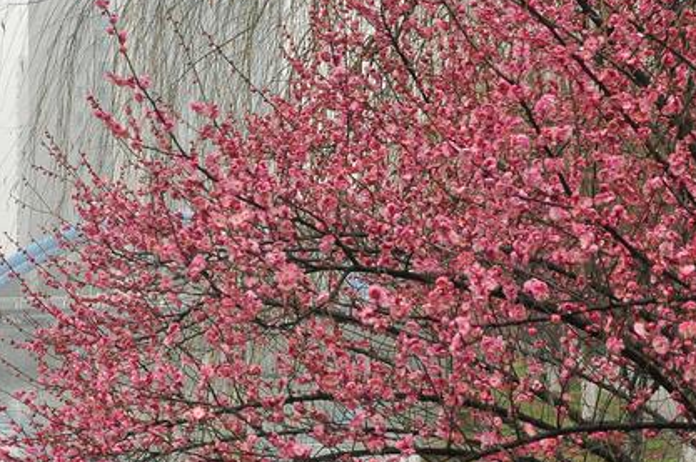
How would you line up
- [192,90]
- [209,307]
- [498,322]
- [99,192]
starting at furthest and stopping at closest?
[192,90] > [99,192] > [209,307] > [498,322]

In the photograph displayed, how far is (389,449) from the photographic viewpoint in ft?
10.5

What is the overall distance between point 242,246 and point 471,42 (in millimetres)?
773

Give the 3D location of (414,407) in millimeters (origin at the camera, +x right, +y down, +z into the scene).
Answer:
(184, 490, 4003)

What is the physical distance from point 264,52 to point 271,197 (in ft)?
8.53

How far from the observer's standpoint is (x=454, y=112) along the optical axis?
3.50 m

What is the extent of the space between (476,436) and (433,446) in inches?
11.7

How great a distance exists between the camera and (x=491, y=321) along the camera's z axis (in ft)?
9.65

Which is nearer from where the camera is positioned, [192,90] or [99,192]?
[99,192]

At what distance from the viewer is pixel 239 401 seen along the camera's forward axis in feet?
11.7

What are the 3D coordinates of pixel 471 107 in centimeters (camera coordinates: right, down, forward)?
(29, -29, 350)

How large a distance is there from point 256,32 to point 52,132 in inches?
34.2

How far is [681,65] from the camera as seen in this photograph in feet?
10.4

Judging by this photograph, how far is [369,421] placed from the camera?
11.1 ft

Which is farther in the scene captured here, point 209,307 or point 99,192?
point 99,192

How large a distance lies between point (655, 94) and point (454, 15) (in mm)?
827

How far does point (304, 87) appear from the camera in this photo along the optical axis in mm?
4234

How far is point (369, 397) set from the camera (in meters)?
3.47

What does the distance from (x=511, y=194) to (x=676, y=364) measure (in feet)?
1.84

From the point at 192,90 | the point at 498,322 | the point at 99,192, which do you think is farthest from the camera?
the point at 192,90

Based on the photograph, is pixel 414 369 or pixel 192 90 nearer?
pixel 414 369

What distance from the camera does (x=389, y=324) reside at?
10.6 ft

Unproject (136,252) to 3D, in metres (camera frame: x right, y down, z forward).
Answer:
(-0.58, 0.06, 3.91)
